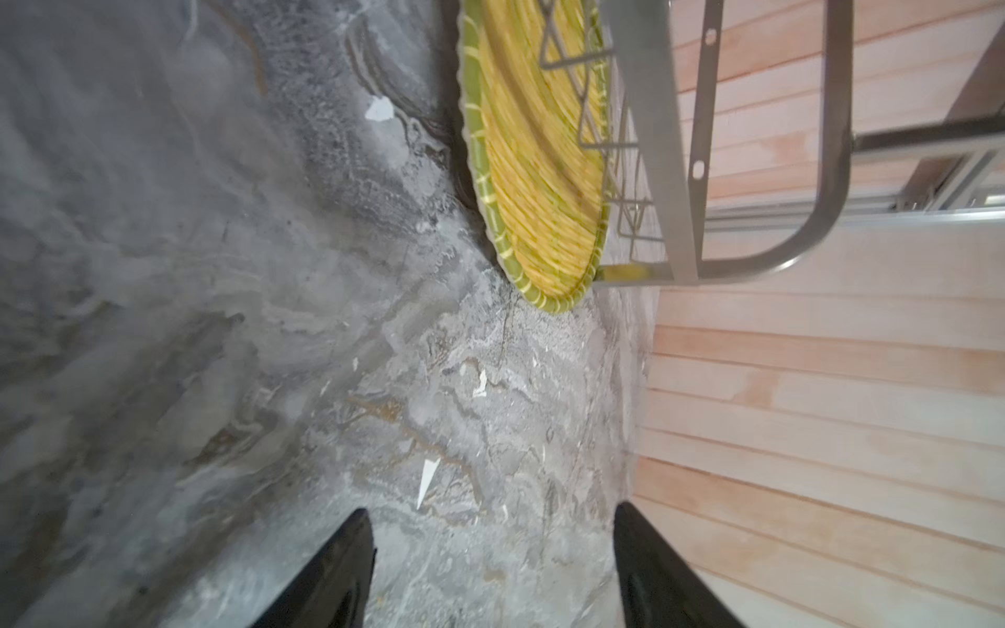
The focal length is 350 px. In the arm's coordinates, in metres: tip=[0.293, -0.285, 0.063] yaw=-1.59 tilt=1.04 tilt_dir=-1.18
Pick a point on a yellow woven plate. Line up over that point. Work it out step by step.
Yellow woven plate: at (539, 179)
Going straight down, the gripper lands at: (362, 473)
Error right in the image ≈ 0.113 m
Error up in the image ≈ 0.113 m
Image right, in the arm's axes = (cos(yaw), sin(yaw)) = (cos(-1.59), sin(-1.59)) = (-0.019, -1.000)
Image up, in the arm's axes = (-sin(yaw), cos(yaw)) = (1.000, -0.019)
Move = error right · image right + error up · image up = 0.113 · (-0.019, -1.000) + 0.113 · (1.000, -0.019) = (0.111, -0.115) m
New position = tip + move = (0.293, -0.285) + (0.111, -0.115) = (0.404, -0.400) m
Distance to move = √(0.111² + (-0.115)²) = 0.160 m
Already lined up (within 0.02 m)? 0.160 ≥ 0.02, so no
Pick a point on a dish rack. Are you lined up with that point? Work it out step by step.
Dish rack: at (657, 184)
Going straight down, the gripper lands at: (362, 473)
Error right in the image ≈ 0.064 m
Error up in the image ≈ 0.092 m
Image right, in the arm's axes = (cos(yaw), sin(yaw)) = (cos(-1.59), sin(-1.59)) = (-0.019, -1.000)
Image up, in the arm's axes = (-sin(yaw), cos(yaw)) = (1.000, -0.019)
Move = error right · image right + error up · image up = 0.064 · (-0.019, -1.000) + 0.092 · (1.000, -0.019) = (0.091, -0.066) m
New position = tip + move = (0.293, -0.285) + (0.091, -0.066) = (0.384, -0.351) m
Distance to move = √(0.091² + (-0.066)²) = 0.112 m
Lined up (within 0.02 m)? 0.112 ≥ 0.02, so no
